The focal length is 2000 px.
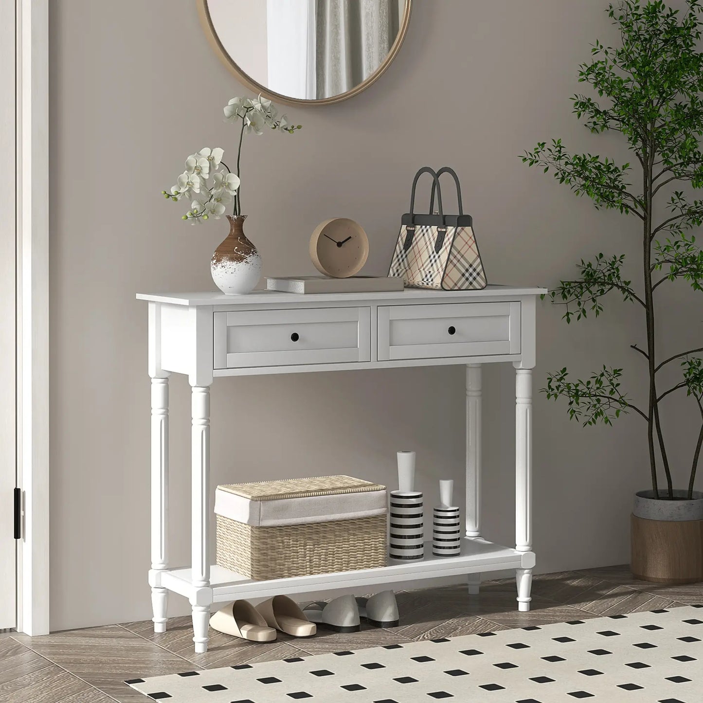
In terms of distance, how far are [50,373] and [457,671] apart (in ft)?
4.38

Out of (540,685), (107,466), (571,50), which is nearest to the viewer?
(540,685)

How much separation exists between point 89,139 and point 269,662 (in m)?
1.44

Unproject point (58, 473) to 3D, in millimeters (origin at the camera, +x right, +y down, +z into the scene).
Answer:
(-763, 317, 5204)

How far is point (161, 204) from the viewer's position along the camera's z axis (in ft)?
17.5

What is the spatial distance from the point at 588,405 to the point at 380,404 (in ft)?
2.74

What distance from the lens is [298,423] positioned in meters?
5.71

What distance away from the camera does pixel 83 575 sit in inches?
208

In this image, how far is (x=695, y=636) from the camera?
202 inches

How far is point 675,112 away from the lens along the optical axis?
6.01 metres

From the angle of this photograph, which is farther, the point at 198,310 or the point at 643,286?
the point at 643,286

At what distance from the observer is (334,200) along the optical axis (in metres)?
5.73

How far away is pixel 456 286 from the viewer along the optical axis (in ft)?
17.3

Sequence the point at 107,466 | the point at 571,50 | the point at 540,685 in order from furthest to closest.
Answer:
the point at 571,50, the point at 107,466, the point at 540,685

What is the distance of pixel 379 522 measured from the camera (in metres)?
5.25

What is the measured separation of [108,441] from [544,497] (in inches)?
65.0

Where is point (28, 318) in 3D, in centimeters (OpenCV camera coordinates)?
(-82, -8, 509)

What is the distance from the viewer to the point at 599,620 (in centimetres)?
539

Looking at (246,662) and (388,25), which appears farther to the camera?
(388,25)

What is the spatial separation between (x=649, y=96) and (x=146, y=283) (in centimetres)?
168

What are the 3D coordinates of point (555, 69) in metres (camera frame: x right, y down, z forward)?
(0.64, -0.88, 6.23)

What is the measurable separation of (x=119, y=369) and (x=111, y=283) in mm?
231

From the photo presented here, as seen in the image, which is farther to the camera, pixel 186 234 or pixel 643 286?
pixel 643 286
